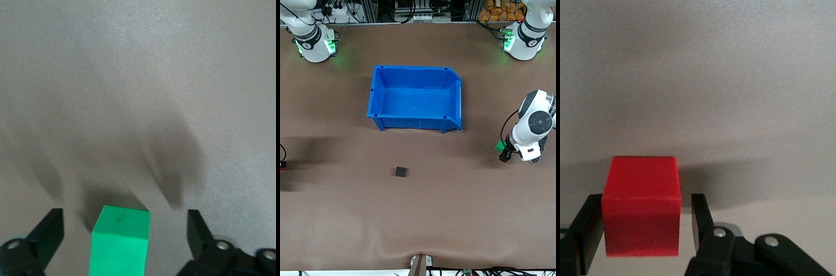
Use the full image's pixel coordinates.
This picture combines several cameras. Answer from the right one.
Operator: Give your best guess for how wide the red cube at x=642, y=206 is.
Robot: 0.035 m
